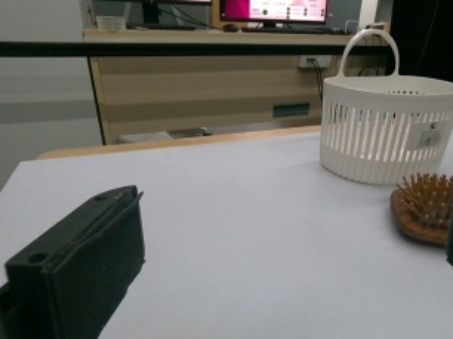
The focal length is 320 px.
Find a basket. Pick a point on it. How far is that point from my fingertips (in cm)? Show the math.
Where the fingertips would meet: pixel (289, 196), depth ~ 11.2 cm
Basket: pixel (388, 114), depth ~ 31.0 cm
Ahead = object depth - fingertip depth = 31.0 - 11.2 = 19.8 cm
Right of the fingertips ~ 11.6 cm
Down from the fingertips ~ -6.7 cm
Distance = sqrt(ahead**2 + right**2 + down**2) = sqrt(19.8**2 + 11.6**2 + (-6.7)**2) = 23.9 cm
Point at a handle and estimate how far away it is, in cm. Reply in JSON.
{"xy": [366, 33], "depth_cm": 37.5}
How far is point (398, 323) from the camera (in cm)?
18.6
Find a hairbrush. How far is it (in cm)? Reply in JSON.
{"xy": [424, 199], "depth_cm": 26.6}
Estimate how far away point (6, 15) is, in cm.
106.8
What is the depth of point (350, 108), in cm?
32.6
